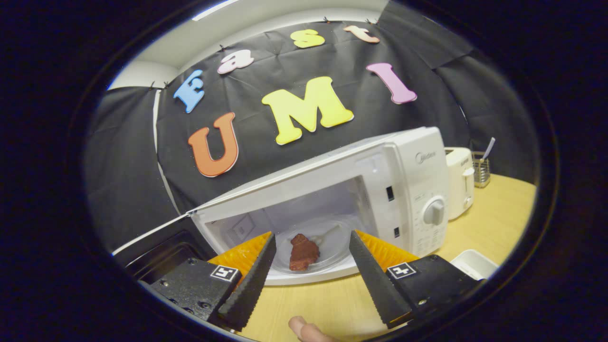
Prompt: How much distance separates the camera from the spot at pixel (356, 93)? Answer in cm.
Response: Its depth is about 56.2 cm.

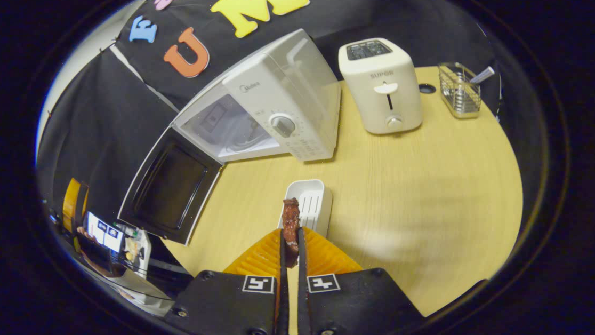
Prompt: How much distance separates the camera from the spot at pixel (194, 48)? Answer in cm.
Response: Its depth is about 47.9 cm.

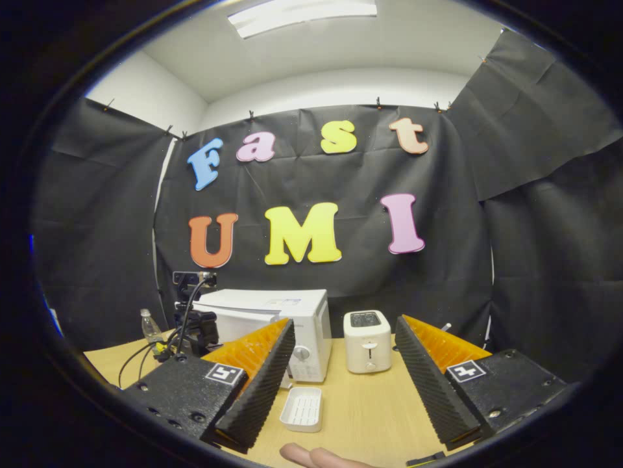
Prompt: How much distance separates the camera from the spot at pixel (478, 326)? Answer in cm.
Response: Its depth is about 68.7 cm.

